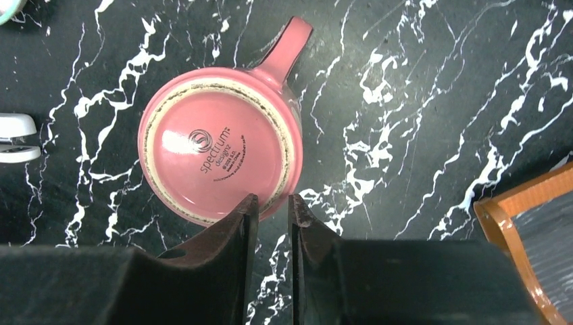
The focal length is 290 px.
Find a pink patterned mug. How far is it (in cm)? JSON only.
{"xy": [219, 140], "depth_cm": 14.5}
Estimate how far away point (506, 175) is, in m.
0.27
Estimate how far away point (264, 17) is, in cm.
23.1
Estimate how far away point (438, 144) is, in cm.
25.8
